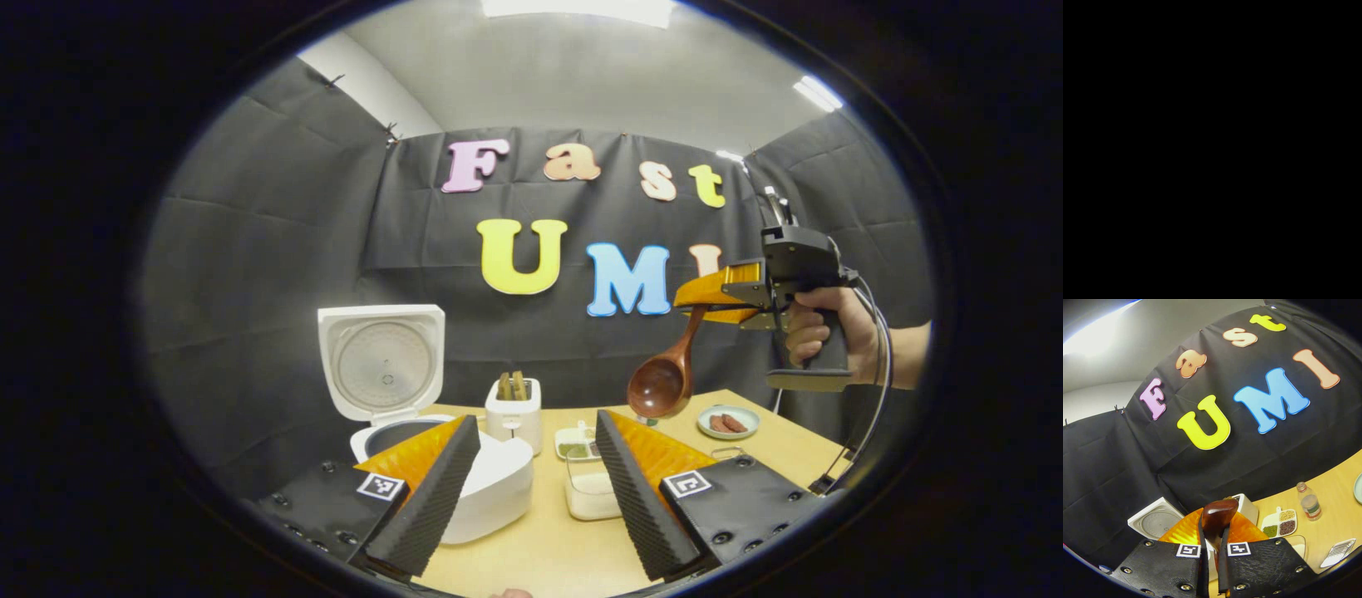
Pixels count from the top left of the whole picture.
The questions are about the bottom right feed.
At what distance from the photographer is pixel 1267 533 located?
0.42m

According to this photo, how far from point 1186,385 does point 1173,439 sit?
0.43 meters

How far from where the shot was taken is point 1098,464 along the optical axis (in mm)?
829

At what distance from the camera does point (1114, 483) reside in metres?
0.88

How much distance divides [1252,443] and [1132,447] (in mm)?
958

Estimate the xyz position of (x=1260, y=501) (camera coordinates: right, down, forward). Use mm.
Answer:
(285, 353, 702)

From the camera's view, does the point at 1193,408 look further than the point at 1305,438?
Yes

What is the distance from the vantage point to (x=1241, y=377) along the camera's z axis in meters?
0.63

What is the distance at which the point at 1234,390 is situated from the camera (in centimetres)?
67.0

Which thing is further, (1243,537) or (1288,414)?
(1288,414)

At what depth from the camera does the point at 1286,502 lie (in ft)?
1.76

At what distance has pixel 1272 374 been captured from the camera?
0.55 meters

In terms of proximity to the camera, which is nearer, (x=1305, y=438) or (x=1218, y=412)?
(x=1305, y=438)

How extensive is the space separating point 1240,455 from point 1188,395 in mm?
538

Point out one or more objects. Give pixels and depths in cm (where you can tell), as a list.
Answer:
- wooden table (1344, 518)
- spoon (1217, 513): 9.0 cm
- cooker lid (1155, 521): 43.1 cm
- small bottle (1308, 503): 30.0 cm

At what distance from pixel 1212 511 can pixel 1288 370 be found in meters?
0.78

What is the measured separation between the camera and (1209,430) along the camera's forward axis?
795 mm

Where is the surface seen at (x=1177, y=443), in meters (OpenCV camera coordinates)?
(-0.246, -0.038, 0.903)
